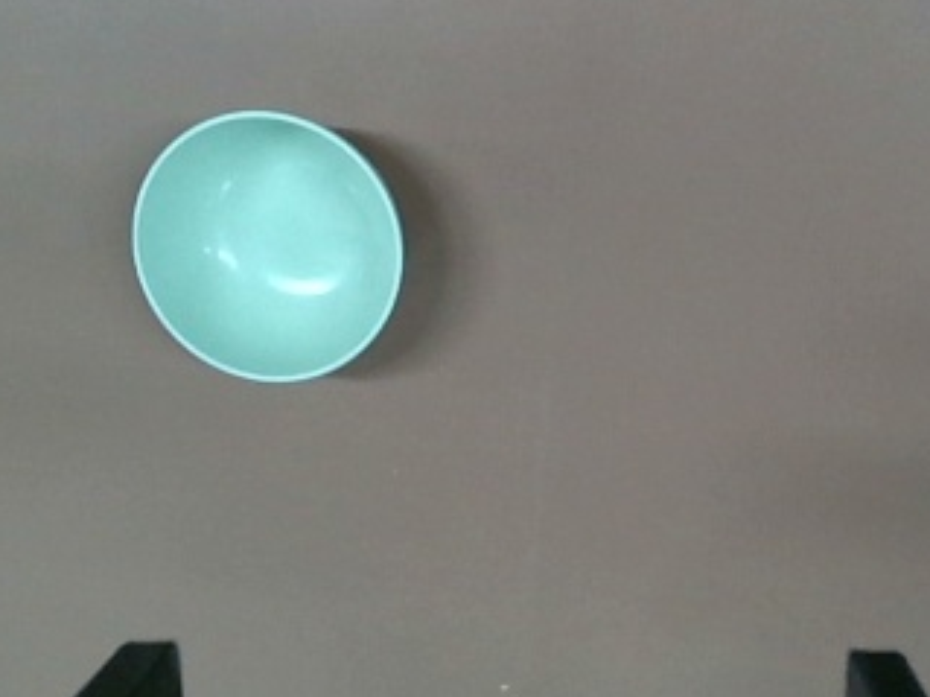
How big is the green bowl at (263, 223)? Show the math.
Real size: about 13.7 cm
Edge pixels: (268, 112), (268, 380)
Size in pixels = 380 - 112 = 268 px
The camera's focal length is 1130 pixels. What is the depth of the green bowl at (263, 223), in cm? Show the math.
Distance from the camera = focal length * real size / size in pixels = 1130 * 13.7 / 268 = 57.8 cm
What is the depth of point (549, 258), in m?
0.597
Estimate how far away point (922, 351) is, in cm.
59.2
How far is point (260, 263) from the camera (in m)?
0.603
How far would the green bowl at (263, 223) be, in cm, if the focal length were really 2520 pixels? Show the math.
Distance from the camera = focal length * real size / size in pixels = 2520 * 13.7 / 268 = 128.8 cm
